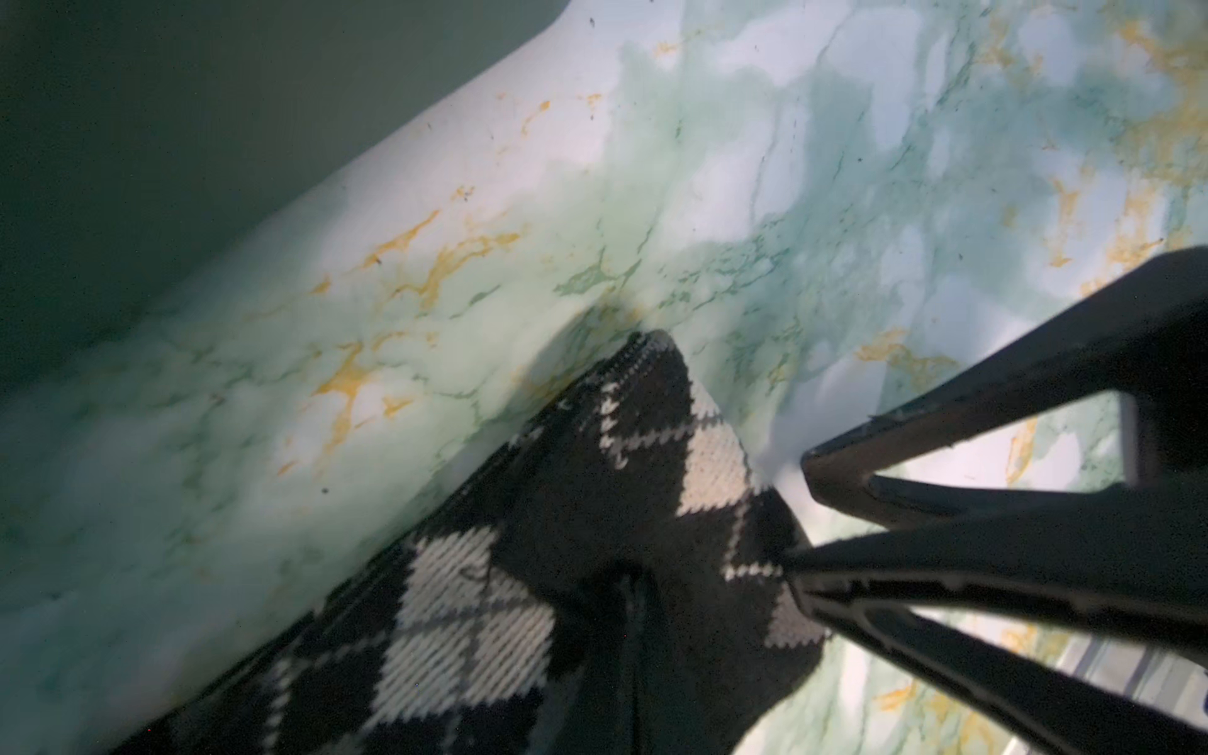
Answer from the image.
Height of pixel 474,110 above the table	0 mm
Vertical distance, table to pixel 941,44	0 mm
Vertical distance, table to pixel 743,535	19 mm
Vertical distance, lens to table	102 mm
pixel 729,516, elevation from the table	20 mm
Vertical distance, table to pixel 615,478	23 mm
